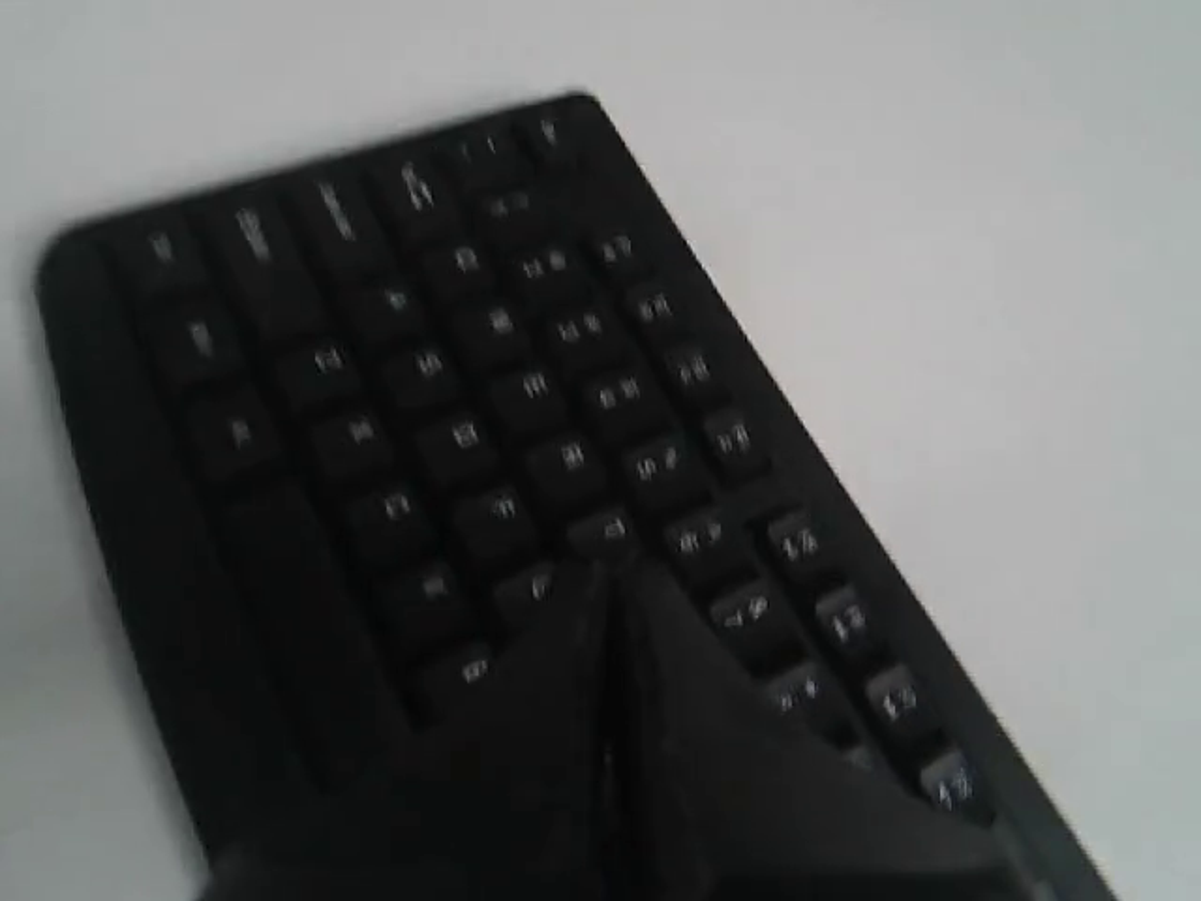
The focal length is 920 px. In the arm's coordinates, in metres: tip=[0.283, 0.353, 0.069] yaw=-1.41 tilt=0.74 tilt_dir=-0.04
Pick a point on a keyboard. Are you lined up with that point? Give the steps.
Keyboard: at (381, 380)
Where the gripper would land if lowered vertically: (528, 708)
Gap right in the picture: about -0.037 m
Gap up in the picture: about 0.066 m
Picture right, in the arm's axes = (cos(yaw), sin(yaw)) = (cos(-1.41), sin(-1.41)) = (0.160, -0.987)
Picture up, in the arm's axes = (-sin(yaw), cos(yaw)) = (0.987, 0.160)
Move = gap right * picture right + gap up * picture up = -0.037 * (0.160, -0.987) + 0.066 * (0.987, 0.160) = (0.059, 0.047) m
Goal = tip + move = (0.283, 0.353) + (0.059, 0.047) = (0.342, 0.400) m
Length of the move = sqrt(0.059^2 + 0.047^2) = 0.075 m
Lined up (within 0.02 m)? 0.075 >= 0.02, so no
